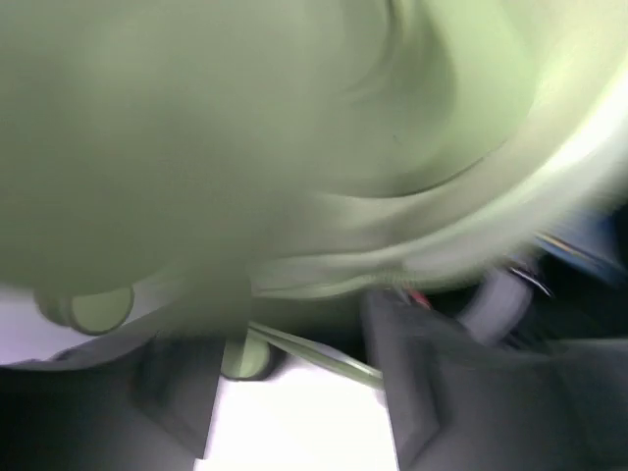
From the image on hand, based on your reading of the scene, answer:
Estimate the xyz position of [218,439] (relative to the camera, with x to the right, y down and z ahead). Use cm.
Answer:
(-10.6, 21.3, 41.0)

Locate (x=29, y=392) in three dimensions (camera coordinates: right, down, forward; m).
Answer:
(-0.042, 0.022, 0.056)

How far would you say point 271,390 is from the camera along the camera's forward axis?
41.1 centimetres

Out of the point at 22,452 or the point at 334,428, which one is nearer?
the point at 22,452

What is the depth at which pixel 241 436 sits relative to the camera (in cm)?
40.1

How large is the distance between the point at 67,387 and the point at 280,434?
1.199 ft

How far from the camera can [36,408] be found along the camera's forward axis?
57mm

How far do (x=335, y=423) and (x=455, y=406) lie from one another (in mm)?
318

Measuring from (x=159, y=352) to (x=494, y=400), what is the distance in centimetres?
8.0

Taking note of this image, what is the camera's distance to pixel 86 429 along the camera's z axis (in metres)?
0.07

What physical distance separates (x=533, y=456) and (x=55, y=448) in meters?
0.08

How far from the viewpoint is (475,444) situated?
0.07 m

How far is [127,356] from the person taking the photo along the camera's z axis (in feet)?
0.28

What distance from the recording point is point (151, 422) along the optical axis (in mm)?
95

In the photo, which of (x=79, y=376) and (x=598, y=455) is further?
(x=79, y=376)

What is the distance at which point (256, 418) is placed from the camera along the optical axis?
1.325 ft

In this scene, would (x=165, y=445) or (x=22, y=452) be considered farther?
(x=165, y=445)
